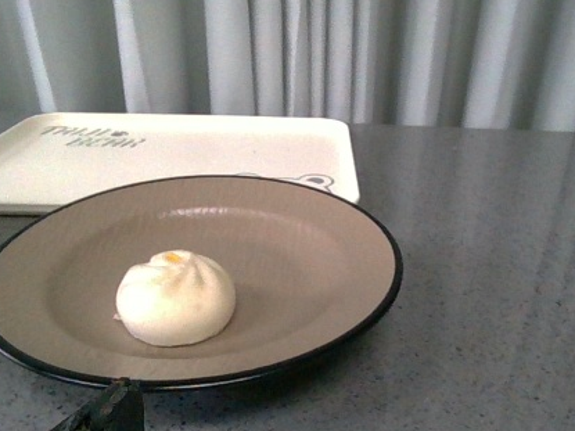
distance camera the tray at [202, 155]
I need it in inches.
23.0 in or so.
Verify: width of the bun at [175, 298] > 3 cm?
yes
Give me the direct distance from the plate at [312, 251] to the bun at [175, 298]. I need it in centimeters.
Approximately 11.0 cm.
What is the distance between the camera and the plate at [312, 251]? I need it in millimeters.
345 mm.
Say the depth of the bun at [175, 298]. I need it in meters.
Depth: 0.260 m.
